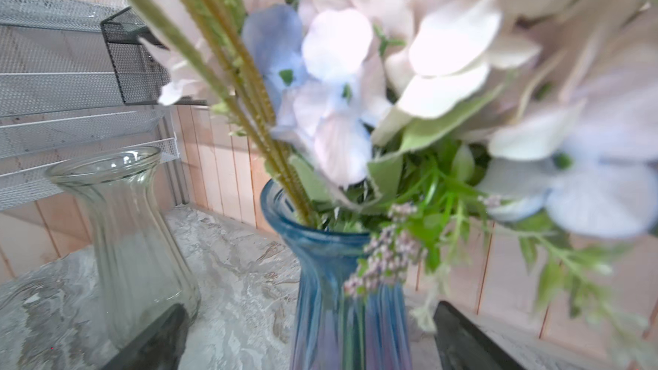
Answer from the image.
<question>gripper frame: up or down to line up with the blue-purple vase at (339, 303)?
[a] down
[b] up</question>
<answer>[a]</answer>
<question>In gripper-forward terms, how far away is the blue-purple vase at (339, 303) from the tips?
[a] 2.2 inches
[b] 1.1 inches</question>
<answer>[b]</answer>
